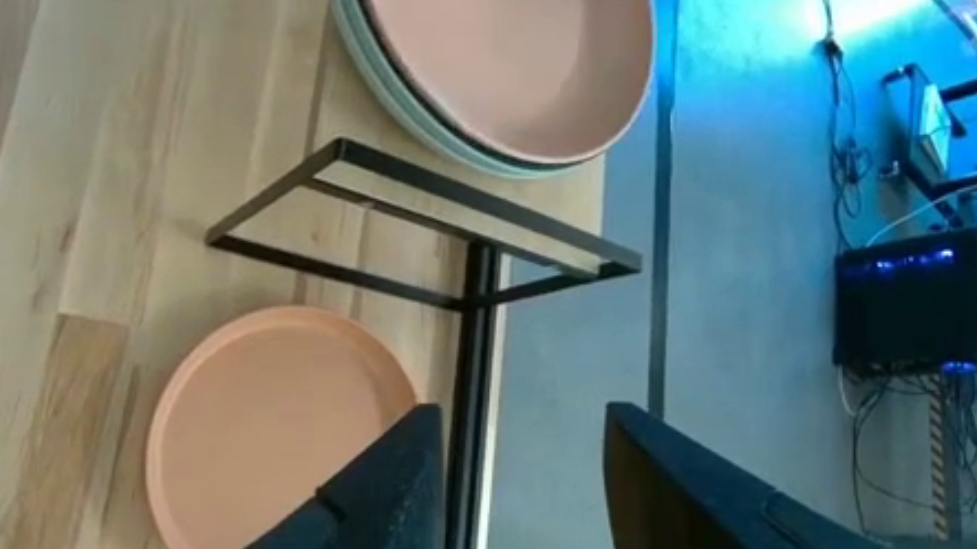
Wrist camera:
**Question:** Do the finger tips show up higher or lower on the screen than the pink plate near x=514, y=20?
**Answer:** lower

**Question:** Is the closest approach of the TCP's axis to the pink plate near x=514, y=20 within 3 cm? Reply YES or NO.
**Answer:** NO

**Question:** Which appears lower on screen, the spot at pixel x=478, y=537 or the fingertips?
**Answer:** the spot at pixel x=478, y=537

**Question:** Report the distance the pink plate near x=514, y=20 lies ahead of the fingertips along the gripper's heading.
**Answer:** 32.0 cm

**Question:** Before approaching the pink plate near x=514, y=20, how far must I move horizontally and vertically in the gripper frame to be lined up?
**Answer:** right 1.4 cm and up 6.7 cm

